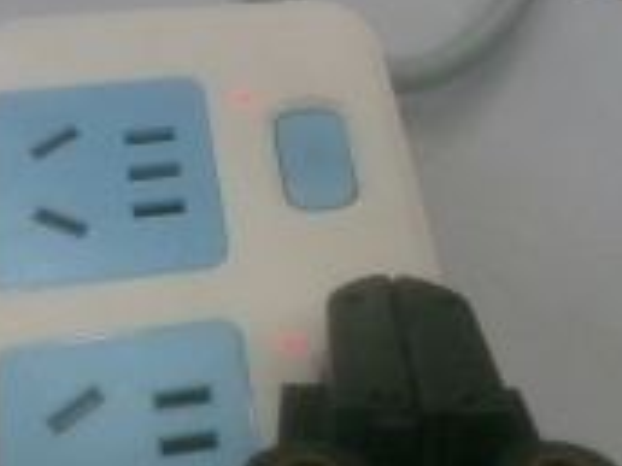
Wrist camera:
dist the blue switch at <312, 160> to the strip at <99, 59> (inches):
1.5
farther object (point <363, 453> | the strip at <99, 59>):
strip at <99, 59>
point <591, 243> or the blue switch at <312, 160> in front:
blue switch at <312, 160>
point <41, 160> camera distance (inches):
4.8
point <41, 160> to point <276, 323> straight line (inches):
1.7
more distant of point <81, 359> / point <414, 395>:
point <81, 359>
depth to point <276, 323> (inches):
4.5
estimated 3D distance, point <414, 395> to point <591, 243> (inches):
3.7
